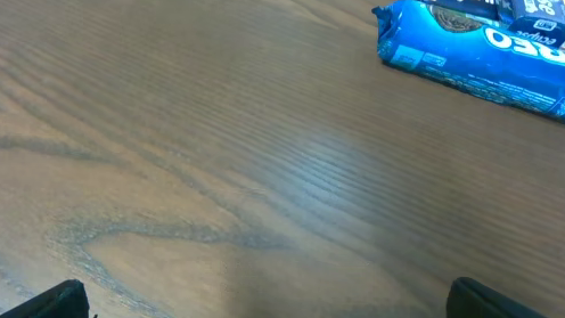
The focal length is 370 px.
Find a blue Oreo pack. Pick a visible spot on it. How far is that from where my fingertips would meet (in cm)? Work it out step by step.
Where the fingertips would meet: pixel (261, 308), depth ≈ 9.5 cm
Blue Oreo pack: pixel (520, 73), depth ≈ 23.7 cm
Forward = object depth - fingertip depth = 23.7 - 9.5 = 14.2 cm
Right of the fingertips ≈ 16.7 cm
Down from the fingertips ≈ -9.9 cm
Distance = sqrt(forward^2 + right^2 + down^2) = sqrt(14.2^2 + 16.7^2 + (-9.9)^2) = 24.1 cm
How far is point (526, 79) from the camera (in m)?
0.238
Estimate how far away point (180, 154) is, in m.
0.220
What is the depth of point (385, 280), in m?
0.193
